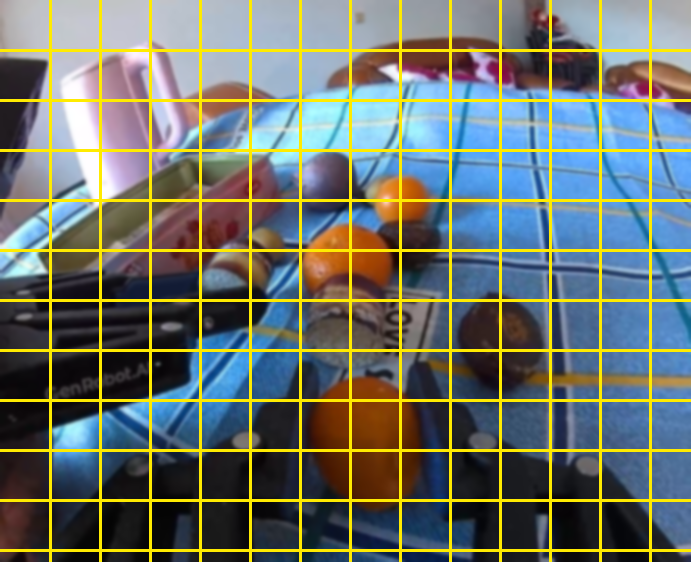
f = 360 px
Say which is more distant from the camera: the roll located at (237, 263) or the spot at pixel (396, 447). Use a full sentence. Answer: Between the roll located at (237, 263) and the spot at pixel (396, 447), the object deeper in the scene is the roll located at (237, 263).
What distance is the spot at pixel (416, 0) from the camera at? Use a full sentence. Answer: Looking through the camera, the spot at pixel (416, 0) is about 2378 millimeters away.
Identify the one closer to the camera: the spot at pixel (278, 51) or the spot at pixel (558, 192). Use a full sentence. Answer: Of the two, the spot at pixel (278, 51) and the spot at pixel (558, 192), the one nearest the camera is the spot at pixel (558, 192).
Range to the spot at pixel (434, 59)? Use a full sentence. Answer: From where the picture was taken, the spot at pixel (434, 59) is about 2405 millimeters away.
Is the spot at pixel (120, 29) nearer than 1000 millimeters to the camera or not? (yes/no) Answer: No
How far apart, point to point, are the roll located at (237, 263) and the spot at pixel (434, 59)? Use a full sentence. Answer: A string stretched from the roll located at (237, 263) to the spot at pixel (434, 59) would measure 2933 millimeters.
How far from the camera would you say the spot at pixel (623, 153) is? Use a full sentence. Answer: The estimated depth of the spot at pixel (623, 153) from the camera is 274 millimeters.
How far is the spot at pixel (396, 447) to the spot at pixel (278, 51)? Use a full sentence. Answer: A string stretched from the spot at pixel (396, 447) to the spot at pixel (278, 51) would measure 2639 millimeters.
